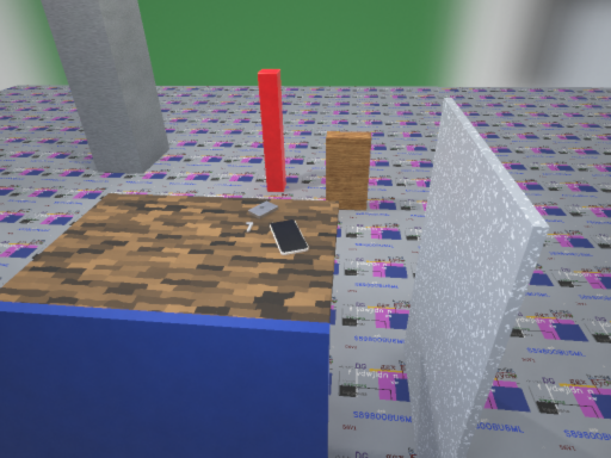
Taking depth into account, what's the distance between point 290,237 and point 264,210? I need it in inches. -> 6.5
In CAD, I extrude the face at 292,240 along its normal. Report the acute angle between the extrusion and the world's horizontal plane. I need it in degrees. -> 90
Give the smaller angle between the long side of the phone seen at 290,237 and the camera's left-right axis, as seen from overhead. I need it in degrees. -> 74
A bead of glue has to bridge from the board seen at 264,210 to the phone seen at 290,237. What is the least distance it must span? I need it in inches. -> 1.9
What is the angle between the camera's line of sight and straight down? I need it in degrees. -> 57
